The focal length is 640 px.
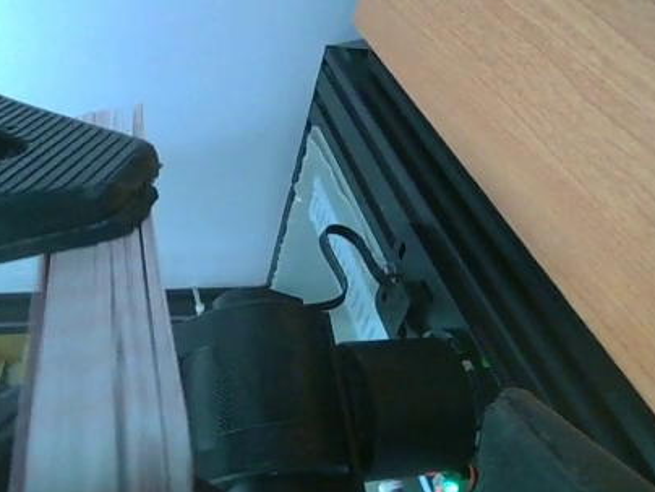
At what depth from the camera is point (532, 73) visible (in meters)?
0.27

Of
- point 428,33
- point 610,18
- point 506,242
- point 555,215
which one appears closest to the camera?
point 610,18

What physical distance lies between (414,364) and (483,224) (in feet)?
0.27

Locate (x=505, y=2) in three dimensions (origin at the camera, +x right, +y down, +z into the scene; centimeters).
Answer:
(8.1, -11.2, 28.9)

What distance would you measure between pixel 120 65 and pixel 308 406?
1.104 feet

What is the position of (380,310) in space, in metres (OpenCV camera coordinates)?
(0.032, 0.039, 0.401)

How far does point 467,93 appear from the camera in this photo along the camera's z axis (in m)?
0.32

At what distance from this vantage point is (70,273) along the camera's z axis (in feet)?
0.22

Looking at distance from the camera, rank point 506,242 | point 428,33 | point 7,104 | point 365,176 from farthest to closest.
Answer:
point 365,176
point 428,33
point 506,242
point 7,104

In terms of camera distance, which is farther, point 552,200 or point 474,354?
point 474,354

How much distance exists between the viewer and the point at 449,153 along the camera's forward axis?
36.8cm

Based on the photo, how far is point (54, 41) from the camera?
0.45m

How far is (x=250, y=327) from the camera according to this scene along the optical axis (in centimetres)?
25.9

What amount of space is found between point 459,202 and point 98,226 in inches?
11.99

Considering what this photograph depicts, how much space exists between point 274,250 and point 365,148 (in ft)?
0.75

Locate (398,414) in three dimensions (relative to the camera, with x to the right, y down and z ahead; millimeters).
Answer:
(30, 71, 280)

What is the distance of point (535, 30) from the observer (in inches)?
10.64

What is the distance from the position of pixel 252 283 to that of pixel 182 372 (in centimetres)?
42.1

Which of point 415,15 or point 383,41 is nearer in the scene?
point 415,15

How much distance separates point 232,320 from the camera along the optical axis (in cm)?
26.1

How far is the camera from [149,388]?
0.06 meters
